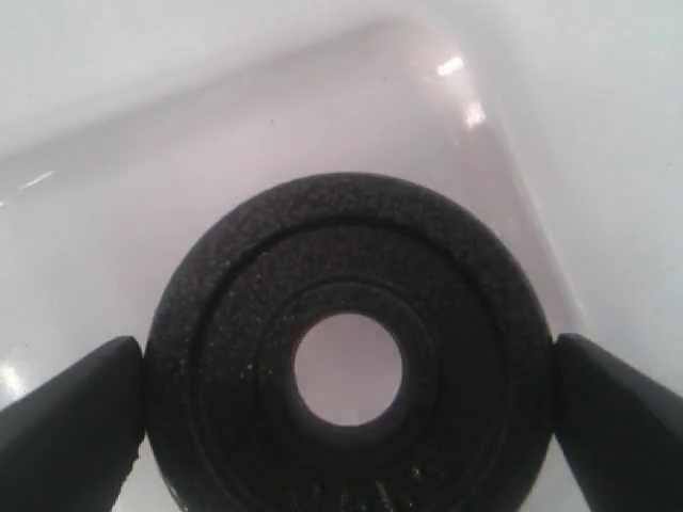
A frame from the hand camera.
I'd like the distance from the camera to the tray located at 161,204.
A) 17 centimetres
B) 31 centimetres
A

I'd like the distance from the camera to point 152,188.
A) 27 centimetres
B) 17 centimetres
B

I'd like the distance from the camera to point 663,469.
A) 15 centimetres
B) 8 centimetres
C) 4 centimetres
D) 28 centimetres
B

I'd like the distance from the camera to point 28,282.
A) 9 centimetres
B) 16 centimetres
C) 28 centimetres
B

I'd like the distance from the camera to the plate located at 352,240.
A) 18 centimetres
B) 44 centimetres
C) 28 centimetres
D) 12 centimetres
D

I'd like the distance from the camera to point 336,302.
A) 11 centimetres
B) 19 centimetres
A

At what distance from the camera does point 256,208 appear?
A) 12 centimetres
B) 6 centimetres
A

